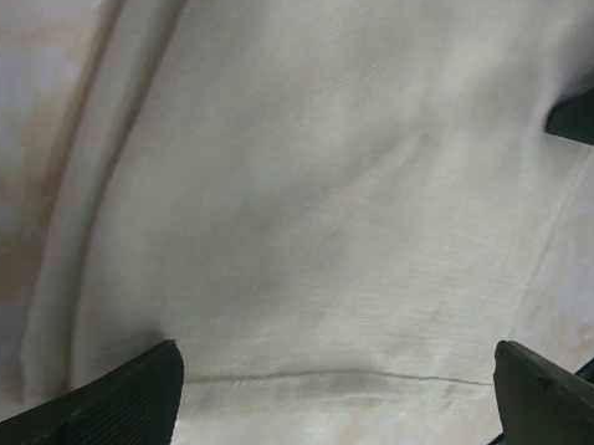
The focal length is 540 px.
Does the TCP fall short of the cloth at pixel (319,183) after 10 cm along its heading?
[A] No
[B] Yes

[A]

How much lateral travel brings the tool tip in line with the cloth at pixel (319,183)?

left 0.6 cm

